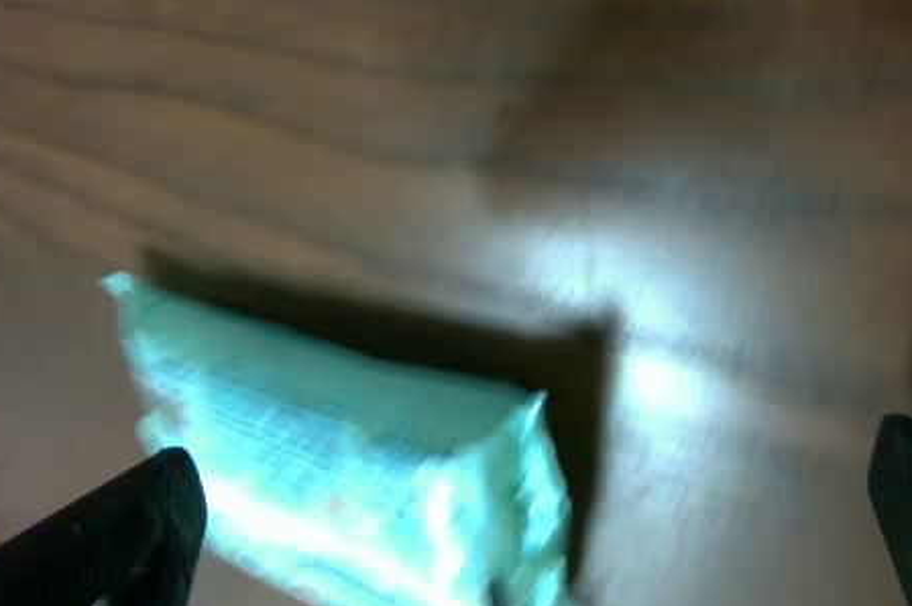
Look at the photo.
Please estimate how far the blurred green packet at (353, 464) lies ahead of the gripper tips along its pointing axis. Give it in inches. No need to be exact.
1 in
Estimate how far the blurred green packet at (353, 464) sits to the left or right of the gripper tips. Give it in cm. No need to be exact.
Left by 3 cm
